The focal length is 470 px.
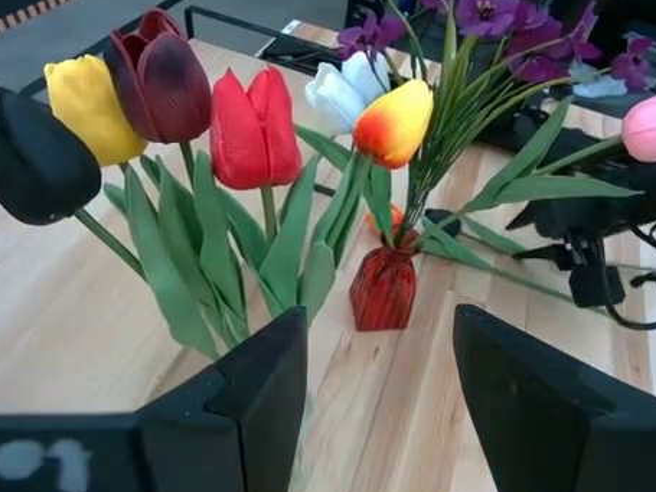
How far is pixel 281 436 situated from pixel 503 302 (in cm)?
47.8

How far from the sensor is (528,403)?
2.81 inches

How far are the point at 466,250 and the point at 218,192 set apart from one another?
398mm

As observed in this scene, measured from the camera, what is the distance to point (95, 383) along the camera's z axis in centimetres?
26.1

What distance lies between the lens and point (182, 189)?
8.07 inches

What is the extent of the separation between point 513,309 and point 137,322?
38.8 cm

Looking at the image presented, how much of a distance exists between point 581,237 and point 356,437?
0.273m

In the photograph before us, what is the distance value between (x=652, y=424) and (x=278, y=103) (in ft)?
0.487

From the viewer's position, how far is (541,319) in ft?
1.641

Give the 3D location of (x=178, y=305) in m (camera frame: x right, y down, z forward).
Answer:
(-0.066, 0.026, 0.207)

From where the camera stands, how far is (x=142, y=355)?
0.274 meters

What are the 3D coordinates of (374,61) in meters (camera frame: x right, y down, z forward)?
(0.028, -0.113, 0.285)

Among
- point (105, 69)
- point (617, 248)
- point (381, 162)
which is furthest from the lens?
point (617, 248)

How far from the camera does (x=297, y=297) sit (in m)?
0.218

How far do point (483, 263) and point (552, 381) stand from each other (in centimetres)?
49.2

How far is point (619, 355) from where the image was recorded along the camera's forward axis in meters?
0.481

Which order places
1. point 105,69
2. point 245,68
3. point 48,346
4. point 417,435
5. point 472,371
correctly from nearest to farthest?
point 472,371 < point 105,69 < point 48,346 < point 417,435 < point 245,68

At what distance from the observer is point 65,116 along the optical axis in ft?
0.600

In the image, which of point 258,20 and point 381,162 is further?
point 258,20

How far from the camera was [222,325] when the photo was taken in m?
0.230

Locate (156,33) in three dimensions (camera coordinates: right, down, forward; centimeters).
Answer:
(-6.5, -8.0, 17.7)

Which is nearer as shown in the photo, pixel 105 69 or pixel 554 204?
pixel 105 69

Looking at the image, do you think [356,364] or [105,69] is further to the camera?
[356,364]
